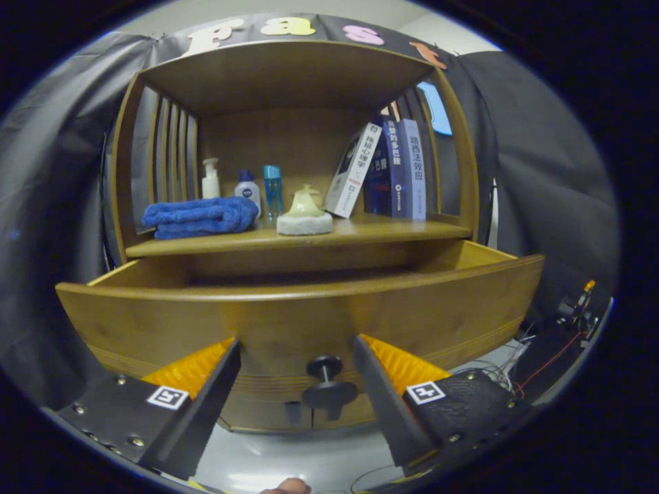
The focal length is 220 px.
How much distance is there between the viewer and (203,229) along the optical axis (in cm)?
29.2

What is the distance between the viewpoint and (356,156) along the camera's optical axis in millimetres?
427

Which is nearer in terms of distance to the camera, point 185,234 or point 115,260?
point 185,234

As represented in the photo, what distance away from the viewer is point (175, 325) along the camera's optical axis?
125 millimetres

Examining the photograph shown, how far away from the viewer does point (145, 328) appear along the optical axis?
0.122m

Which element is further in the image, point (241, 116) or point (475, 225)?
point (241, 116)

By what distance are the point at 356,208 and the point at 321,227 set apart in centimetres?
37.5

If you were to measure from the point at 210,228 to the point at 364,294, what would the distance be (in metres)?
0.256

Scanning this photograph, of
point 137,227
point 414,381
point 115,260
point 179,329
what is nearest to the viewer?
point 414,381

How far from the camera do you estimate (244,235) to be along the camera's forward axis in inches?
11.59

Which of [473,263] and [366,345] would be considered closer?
[366,345]

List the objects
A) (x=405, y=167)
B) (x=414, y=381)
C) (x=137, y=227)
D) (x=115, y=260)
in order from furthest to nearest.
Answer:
(x=115, y=260)
(x=405, y=167)
(x=137, y=227)
(x=414, y=381)

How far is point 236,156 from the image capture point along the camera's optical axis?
53.4 centimetres

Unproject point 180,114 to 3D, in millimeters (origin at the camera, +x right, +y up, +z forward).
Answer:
(-334, 375, 352)

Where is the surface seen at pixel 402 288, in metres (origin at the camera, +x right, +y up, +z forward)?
(0.050, -0.031, 0.144)

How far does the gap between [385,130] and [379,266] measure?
33.6 centimetres

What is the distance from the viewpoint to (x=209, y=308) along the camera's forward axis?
4.95 inches

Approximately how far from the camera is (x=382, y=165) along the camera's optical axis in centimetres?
46.3

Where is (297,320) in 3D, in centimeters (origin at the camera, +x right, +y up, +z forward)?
(-2.0, -5.4, 13.6)

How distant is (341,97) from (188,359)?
66.8 cm

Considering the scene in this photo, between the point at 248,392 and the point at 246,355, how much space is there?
0.053m

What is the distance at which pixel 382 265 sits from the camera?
0.457 meters

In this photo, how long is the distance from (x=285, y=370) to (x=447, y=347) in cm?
14.6
